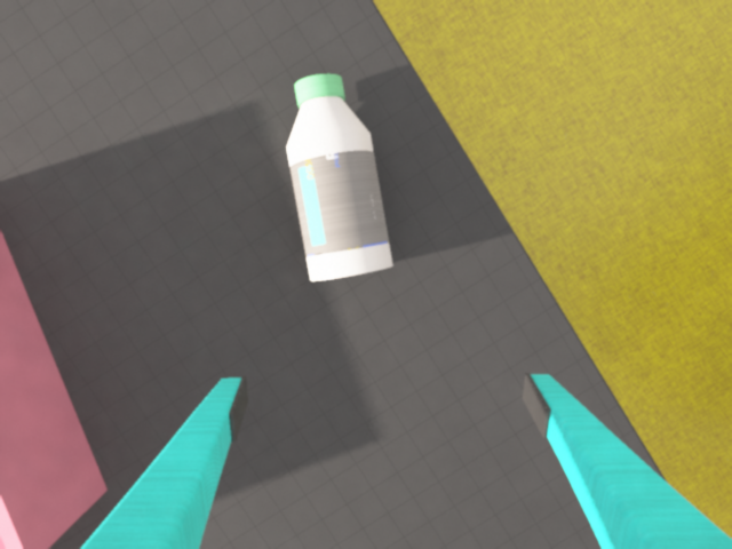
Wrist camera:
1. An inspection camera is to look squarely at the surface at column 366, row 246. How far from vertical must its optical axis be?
Roughly 27°
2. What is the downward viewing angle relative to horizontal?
Roughly 86°
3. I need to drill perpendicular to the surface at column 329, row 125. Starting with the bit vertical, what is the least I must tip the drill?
Roughly 31°
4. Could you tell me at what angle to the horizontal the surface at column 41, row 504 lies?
Roughly 90°
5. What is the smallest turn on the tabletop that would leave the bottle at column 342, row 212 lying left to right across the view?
Roughly 80°
